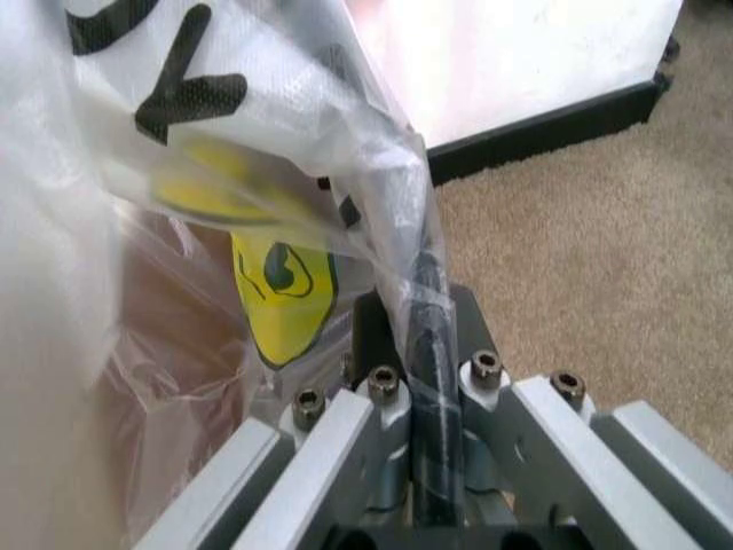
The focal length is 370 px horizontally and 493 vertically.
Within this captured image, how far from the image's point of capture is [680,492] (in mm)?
60

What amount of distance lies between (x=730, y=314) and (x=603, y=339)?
0.127m

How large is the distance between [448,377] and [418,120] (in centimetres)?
41.7

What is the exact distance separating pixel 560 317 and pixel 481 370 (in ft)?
1.262

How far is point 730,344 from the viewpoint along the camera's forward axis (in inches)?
14.59

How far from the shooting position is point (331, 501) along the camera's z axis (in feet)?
0.209

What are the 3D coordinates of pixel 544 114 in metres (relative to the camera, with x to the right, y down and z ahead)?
(0.244, -0.166, 0.496)

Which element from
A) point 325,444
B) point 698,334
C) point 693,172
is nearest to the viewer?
point 325,444

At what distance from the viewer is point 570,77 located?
0.469 metres

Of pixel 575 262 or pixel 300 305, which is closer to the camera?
pixel 300 305

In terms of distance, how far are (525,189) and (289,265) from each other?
1.483 feet

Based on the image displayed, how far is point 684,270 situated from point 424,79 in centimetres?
33.9

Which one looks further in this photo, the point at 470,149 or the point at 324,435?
the point at 470,149

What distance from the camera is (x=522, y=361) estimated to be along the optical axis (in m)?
0.404

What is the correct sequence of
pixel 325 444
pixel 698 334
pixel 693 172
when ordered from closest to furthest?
pixel 325 444 → pixel 698 334 → pixel 693 172

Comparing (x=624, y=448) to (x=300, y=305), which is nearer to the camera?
(x=624, y=448)

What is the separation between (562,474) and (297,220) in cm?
8.9

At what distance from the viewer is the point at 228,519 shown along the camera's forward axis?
0.062 metres

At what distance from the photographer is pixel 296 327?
14.6 centimetres

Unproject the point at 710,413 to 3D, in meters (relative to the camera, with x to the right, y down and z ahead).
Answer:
(0.327, 0.095, 0.346)

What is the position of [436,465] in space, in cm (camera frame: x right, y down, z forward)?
(1.7, 3.3, 8.6)

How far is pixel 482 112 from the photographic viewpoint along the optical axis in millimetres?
478

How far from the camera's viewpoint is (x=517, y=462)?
79mm
